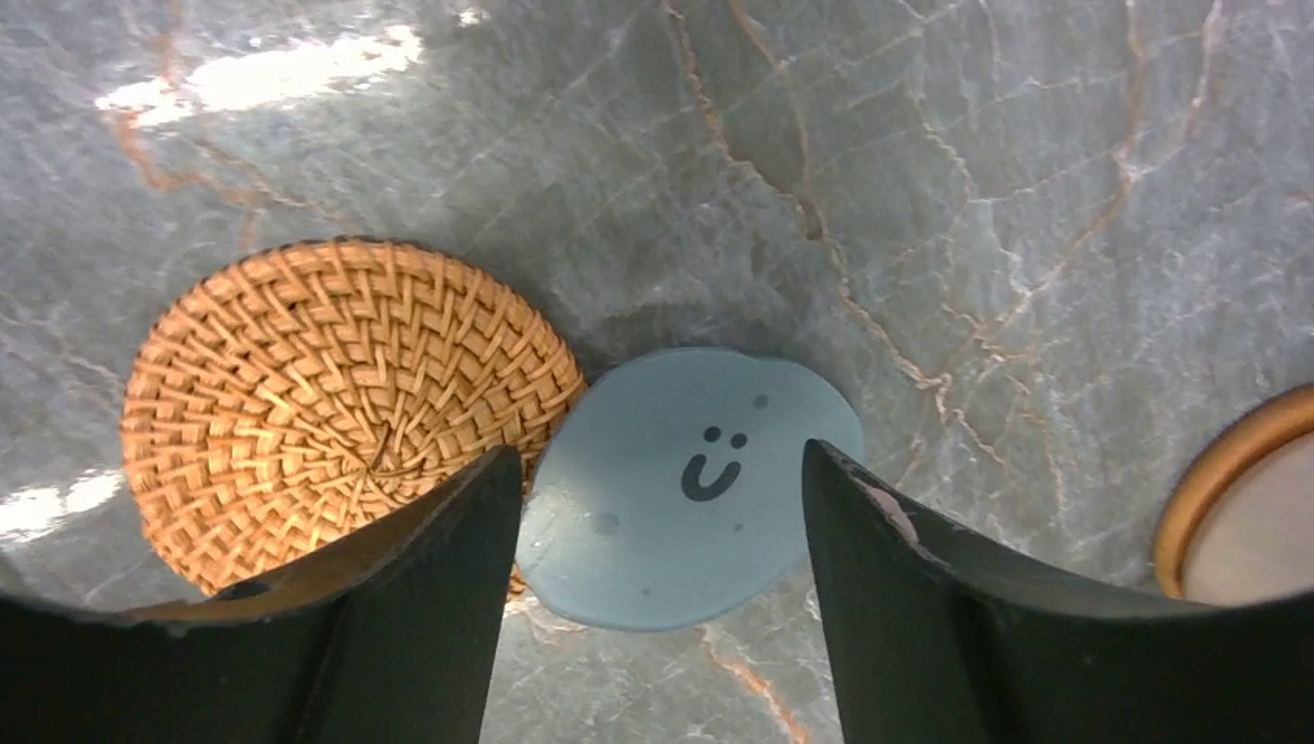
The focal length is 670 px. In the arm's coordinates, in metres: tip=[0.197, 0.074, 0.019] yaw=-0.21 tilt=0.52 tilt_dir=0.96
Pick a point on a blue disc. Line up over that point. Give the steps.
Blue disc: pixel (663, 538)
Spot straight below the gripper: (651, 440)
Offset right in the image ≈ 0.003 m
Offset up in the image ≈ -0.028 m
Image right, in the arm's axes = (cos(yaw), sin(yaw)) = (cos(-0.21), sin(-0.21)) = (0.978, -0.208)
Image up, in the arm's axes = (-sin(yaw), cos(yaw)) = (0.208, 0.978)
Move = offset right × image right + offset up × image up = 0.003 × (0.978, -0.208) + (-0.028) × (0.208, 0.978) = (-0.003, -0.028) m
Goal = tip + move = (0.197, 0.074) + (-0.003, -0.028) = (0.194, 0.046) m
Length of the move = √((-0.003)² + (-0.028)²) = 0.028 m
Already lined up (within 0.02 m)? 0.028 ≥ 0.02, so no
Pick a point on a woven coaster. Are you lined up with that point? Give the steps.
Woven coaster: pixel (349, 363)
Spot straight below the gripper: (651, 440)
Offset right in the image ≈ -0.062 m
Offset up in the image ≈ 0.026 m
Image right, in the arm's axes = (cos(yaw), sin(yaw)) = (cos(-0.21), sin(-0.21)) = (0.978, -0.208)
Image up, in the arm's axes = (-sin(yaw), cos(yaw)) = (0.208, 0.978)
Move = offset right × image right + offset up × image up = -0.062 × (0.978, -0.208) + 0.026 × (0.208, 0.978) = (-0.055, 0.038) m
Goal = tip + move = (0.197, 0.074) + (-0.055, 0.038) = (0.142, 0.112) m
Length of the move = √((-0.055)² + 0.038²) = 0.067 m
Lined up (within 0.02 m)? 0.067 ≥ 0.02, so no
